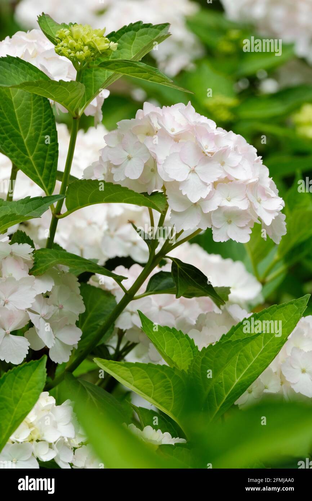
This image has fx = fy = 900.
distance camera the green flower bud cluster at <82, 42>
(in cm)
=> about 69.9 cm
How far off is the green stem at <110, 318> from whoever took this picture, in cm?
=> about 76.7 cm
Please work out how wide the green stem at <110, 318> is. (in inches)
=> about 0.3 in
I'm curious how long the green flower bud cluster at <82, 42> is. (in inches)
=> about 1.9 in
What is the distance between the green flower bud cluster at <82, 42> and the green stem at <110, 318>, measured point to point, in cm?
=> about 23.1 cm
